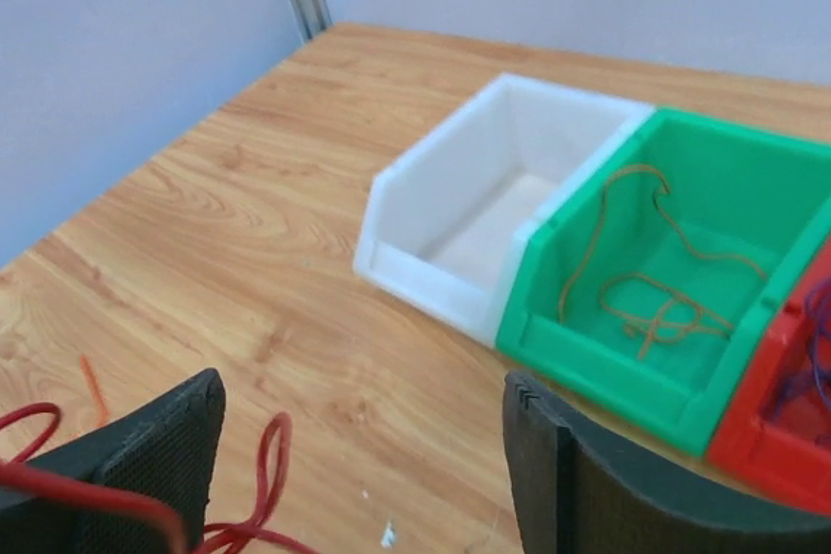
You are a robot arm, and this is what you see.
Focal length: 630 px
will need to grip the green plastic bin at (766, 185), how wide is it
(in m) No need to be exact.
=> roughly 0.12 m
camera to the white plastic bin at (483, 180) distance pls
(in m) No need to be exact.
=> About 0.48 m from the camera.
